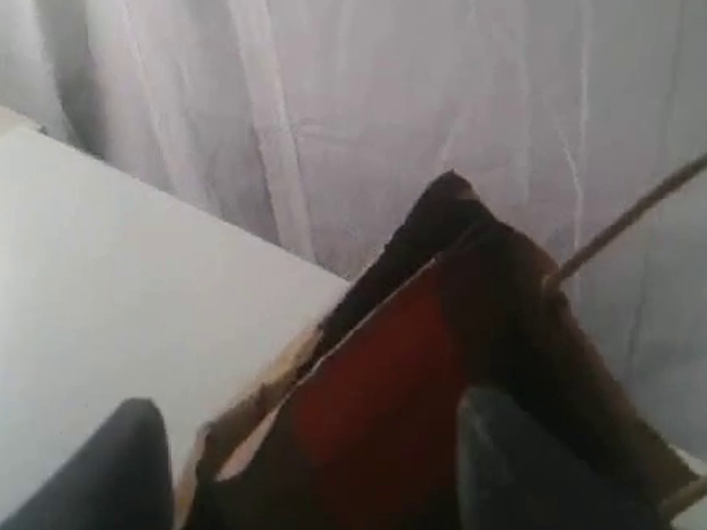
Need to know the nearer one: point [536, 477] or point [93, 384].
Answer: Point [536, 477].
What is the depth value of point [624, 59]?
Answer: Around 49.5 cm.
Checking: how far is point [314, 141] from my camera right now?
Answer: Around 75.0 cm.
